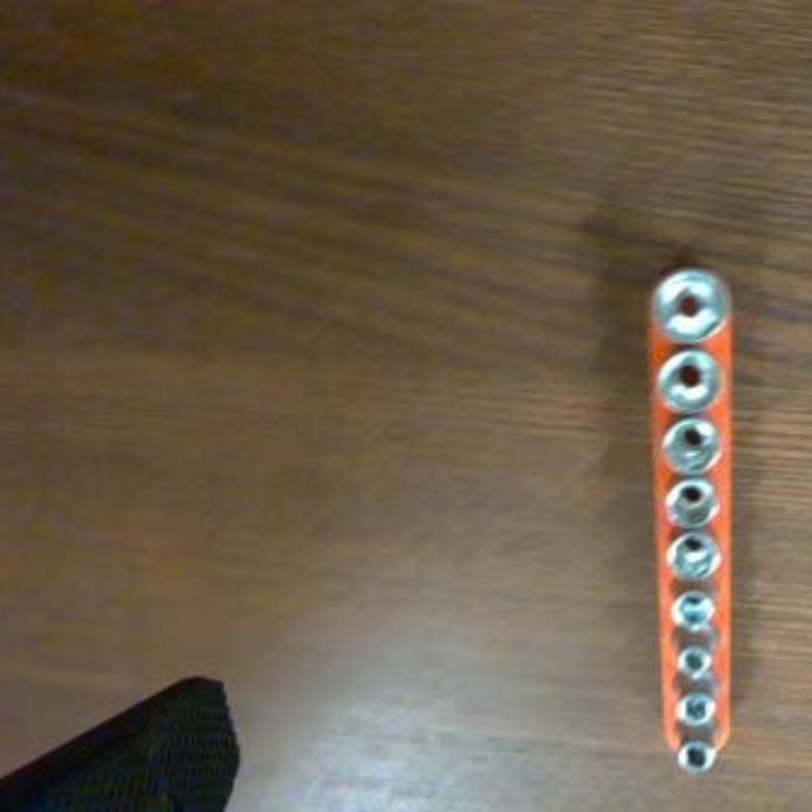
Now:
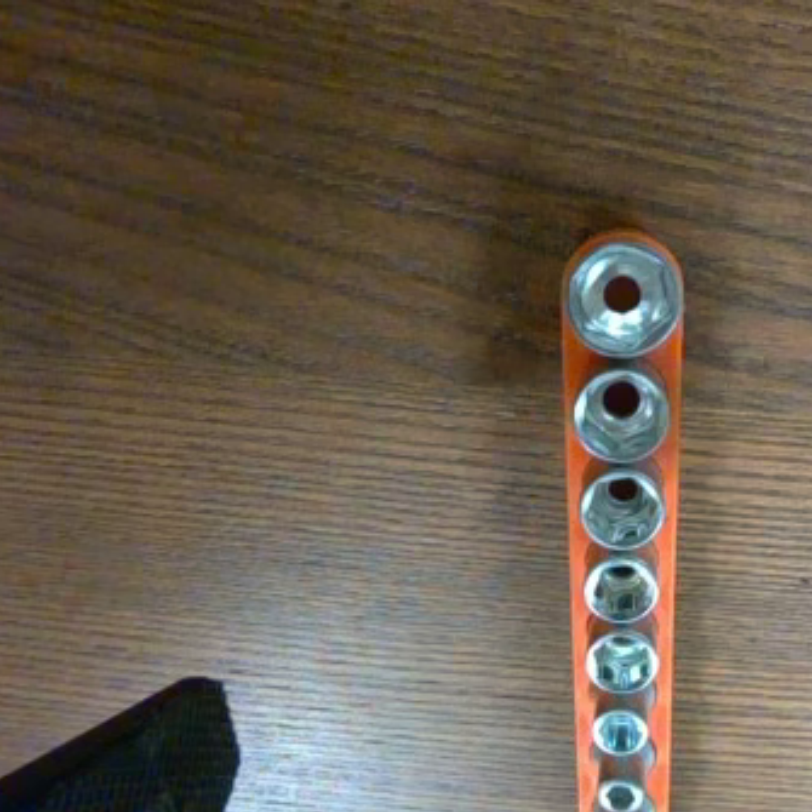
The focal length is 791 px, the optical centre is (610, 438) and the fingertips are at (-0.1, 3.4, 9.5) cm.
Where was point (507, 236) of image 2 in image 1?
[613, 274]
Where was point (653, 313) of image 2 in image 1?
[709, 323]
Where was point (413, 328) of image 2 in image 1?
[547, 337]
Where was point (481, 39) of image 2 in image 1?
[593, 150]
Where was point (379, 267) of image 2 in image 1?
[526, 297]
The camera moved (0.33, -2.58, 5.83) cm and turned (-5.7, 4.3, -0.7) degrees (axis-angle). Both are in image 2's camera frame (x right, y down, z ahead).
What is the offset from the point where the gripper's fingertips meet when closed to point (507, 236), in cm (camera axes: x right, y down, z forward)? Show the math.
Match in image 1: (613, 274)
Lens distortion: small
Without the rotation = (613, 274) rotated by (5.7, -4.3, 0.7) degrees = (555, 189)
Disparity in x = 555 - 507 = 48 px
Pixels from centre = 555 - 610 = -55 px
Depth = (focal length * move right - pixels from centre * move ahead) / disparity = (791 * 0.33 - (-55) * 5.83) / 48 = (261.03 - (-320.65)) / 48 = 581.68 / 48 = 12.1 cm
Right of the camera = (x - centre x) * depth / focal length = (507 - 610) * 12.1 / 791 = -1.6 cm
Down from the camera = (y - centre y) * depth / focal length = (236 - 438) * 12.1 / 791 = -3.1 cm
Offset = (right, down, depth) - fingertips = (-1.6, -3.1, 12.1) - (-0.1, 3.4, 9.5) = (-1.5, -6.5, 2.6) cm
Would the fingertips close on that exact spot? no
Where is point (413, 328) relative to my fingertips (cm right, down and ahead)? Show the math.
Match in image 1: (547, 337)
Lens distortion: small
Without the rotation = (547, 337) rotated by (5.7, -4.3, 0.7) degrees = (487, 253)
Disparity in y = 253 - 328 = -75 px
Pixels from centre = 253 - 438 = -185 px
Depth = (focal length * move down - pixels from centre * move ahead) / disparity = (791 * (-2.58) - (-185) * 5.83) / (-75) = (-2040.78 - (-1078.55)) / (-75) = -962.23 / (-75) = 12.8 cm
Right of the camera = (x - centre x) * depth / focal length = (413 - 610) * 12.8 / 791 = -3.2 cm
Down from the camera = (y - centre y) * depth / focal length = (328 - 438) * 12.8 / 791 = -1.8 cm
Offset = (right, down, depth) - fingertips = (-3.2, -1.8, 12.8) - (-0.1, 3.4, 9.5) = (-3.1, -5.2, 3.3) cm
Would the fingertips close on that exact spot? no
